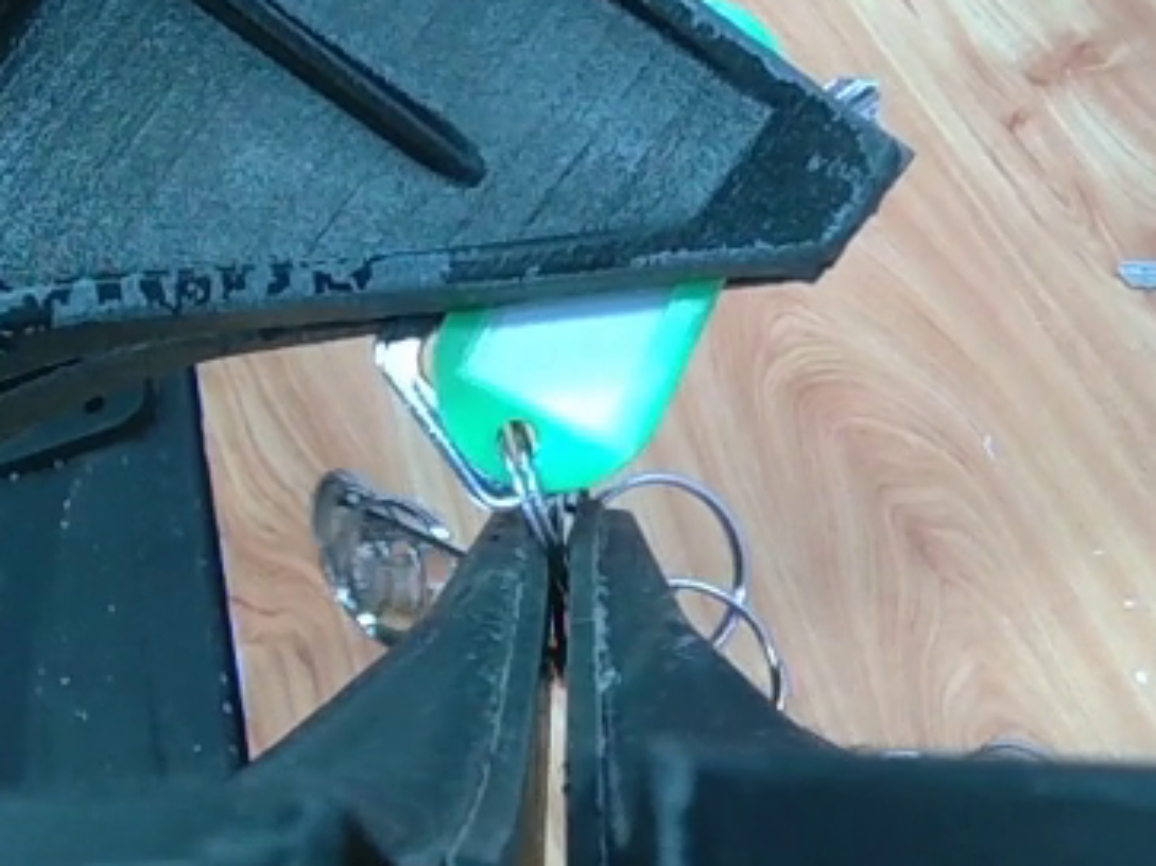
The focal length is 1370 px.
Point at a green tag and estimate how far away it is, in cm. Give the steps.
Position in the image: (568, 367)
Endpoints: (442, 412), (678, 381)
Size in the image = sqrt((678 - 442)^2 + (412 - 381)^2) = 238 px
Actual size ≈ 2.1 cm
Distance from the camera = focal length * actual size / size in the image = 1370 * 2.1 / 238 = 12.1 cm
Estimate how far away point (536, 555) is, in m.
0.12
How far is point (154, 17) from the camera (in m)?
0.12
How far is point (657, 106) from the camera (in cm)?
11.9
